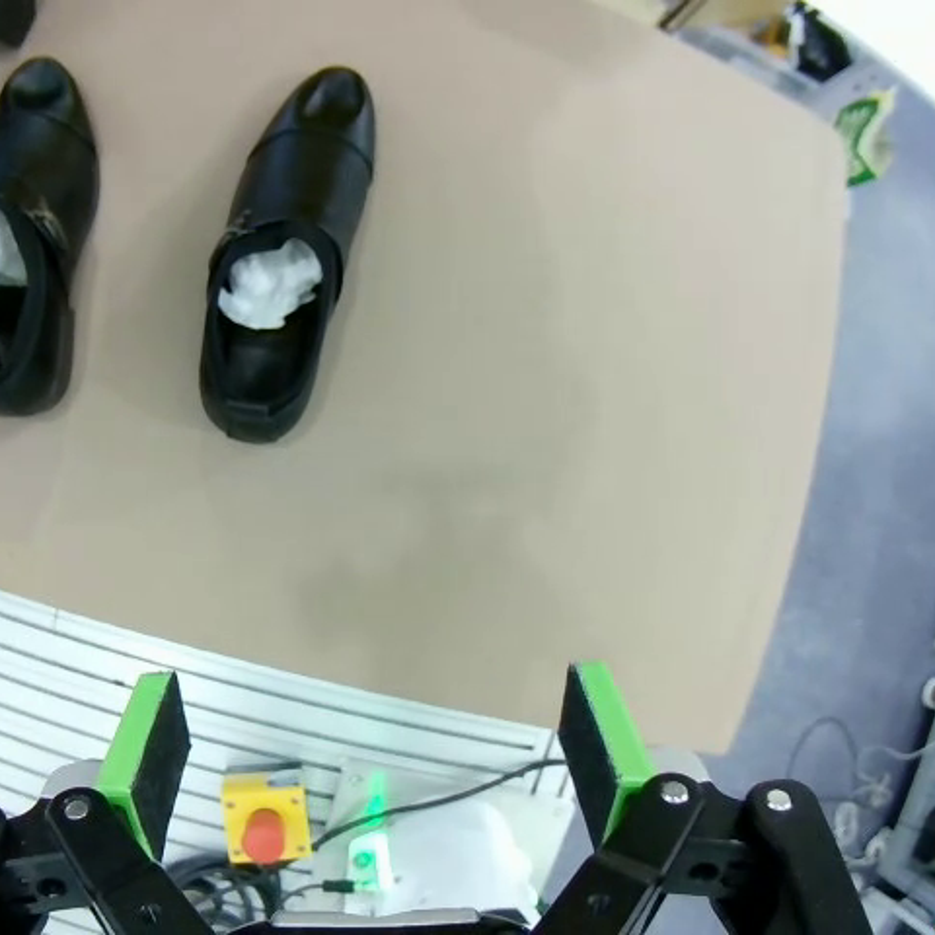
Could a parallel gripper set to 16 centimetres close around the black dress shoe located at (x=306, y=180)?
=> Yes
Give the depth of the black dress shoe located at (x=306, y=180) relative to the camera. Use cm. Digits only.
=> 41.0
